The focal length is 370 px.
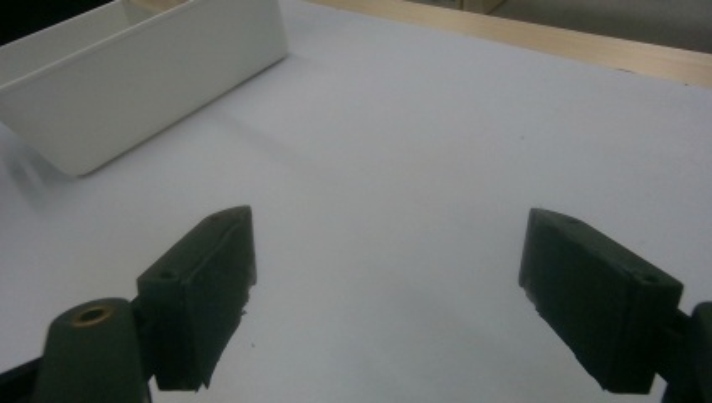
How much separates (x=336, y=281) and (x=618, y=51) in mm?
363

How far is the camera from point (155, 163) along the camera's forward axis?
1.082ft

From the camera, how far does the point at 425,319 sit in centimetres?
19.7

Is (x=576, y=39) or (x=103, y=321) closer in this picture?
(x=103, y=321)

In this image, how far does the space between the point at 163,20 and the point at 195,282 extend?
13.01 inches

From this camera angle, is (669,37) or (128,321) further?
(669,37)

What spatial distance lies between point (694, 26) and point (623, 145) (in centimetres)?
184.8

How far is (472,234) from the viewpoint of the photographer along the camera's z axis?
228 mm

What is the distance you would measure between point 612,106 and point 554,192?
10.4 cm

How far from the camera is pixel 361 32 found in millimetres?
436

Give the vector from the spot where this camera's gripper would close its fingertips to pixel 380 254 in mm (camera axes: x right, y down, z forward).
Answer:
(7, 27, 117)

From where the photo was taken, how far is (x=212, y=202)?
285 mm

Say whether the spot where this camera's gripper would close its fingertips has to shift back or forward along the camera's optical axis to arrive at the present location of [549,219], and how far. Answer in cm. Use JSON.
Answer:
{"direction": "back", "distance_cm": 2.9}

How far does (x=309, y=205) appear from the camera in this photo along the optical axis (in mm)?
266

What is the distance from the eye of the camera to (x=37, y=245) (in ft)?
0.934

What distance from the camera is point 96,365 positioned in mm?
50

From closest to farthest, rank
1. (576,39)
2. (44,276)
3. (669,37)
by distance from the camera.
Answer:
1. (44,276)
2. (576,39)
3. (669,37)

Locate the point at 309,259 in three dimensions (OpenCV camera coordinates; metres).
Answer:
(-0.029, 0.038, 0.236)

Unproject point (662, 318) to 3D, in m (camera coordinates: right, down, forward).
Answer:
(0.053, 0.020, 0.062)

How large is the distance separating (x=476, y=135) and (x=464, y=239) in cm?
10.0

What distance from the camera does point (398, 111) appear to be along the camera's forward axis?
0.323 metres

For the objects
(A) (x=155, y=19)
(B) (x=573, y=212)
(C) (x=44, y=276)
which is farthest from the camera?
(A) (x=155, y=19)

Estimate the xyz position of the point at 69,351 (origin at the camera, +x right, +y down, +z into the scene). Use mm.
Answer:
(-42, 22, 53)

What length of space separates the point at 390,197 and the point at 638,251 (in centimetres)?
14.8

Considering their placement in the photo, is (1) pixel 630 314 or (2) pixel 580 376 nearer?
(1) pixel 630 314

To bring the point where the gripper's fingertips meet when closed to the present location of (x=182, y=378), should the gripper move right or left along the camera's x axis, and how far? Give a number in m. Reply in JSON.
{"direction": "left", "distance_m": 0.041}

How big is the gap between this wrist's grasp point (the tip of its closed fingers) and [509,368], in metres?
0.117
